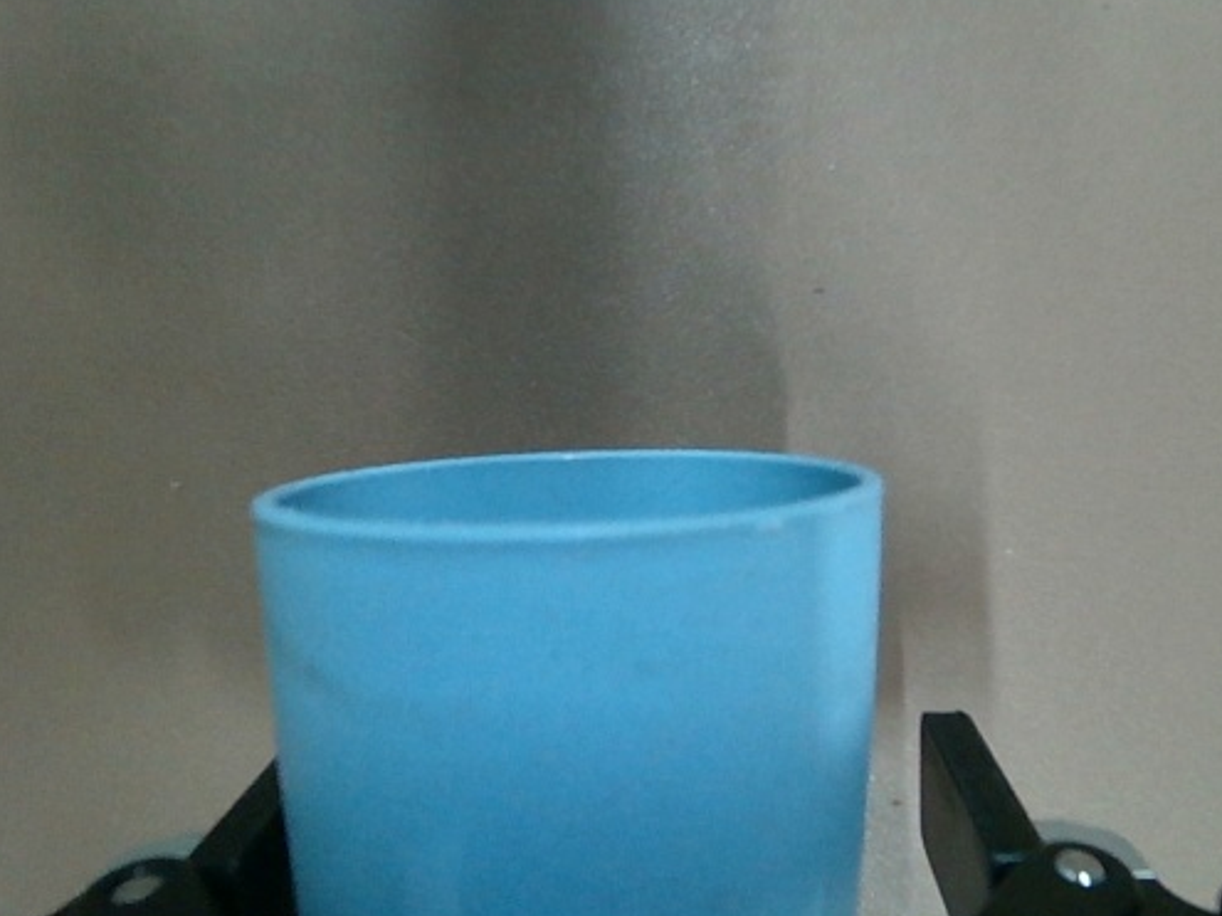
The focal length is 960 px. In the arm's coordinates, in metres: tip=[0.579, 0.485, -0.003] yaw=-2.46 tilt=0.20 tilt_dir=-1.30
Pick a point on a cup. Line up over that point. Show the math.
Cup: pixel (566, 719)
Spot straight below the gripper: (641, 746)
Offset right in the picture ≈ -0.009 m
Offset up in the picture ≈ 0.023 m
Picture right, in the arm's axes = (cos(yaw), sin(yaw)) = (cos(-2.46), sin(-2.46)) = (-0.777, -0.630)
Picture up, in the arm's axes = (-sin(yaw), cos(yaw)) = (0.630, -0.777)
Move = offset right · picture right + offset up · picture up = -0.009 · (-0.777, -0.630) + 0.023 · (0.630, -0.777) = (0.021, -0.012) m
New position = tip + move = (0.579, 0.485) + (0.021, -0.012) = (0.600, 0.473) m
Length of the move = √(0.021² + (-0.012)²) = 0.024 m
Lined up already (within 0.02 m)? 0.024 ≥ 0.02, so no
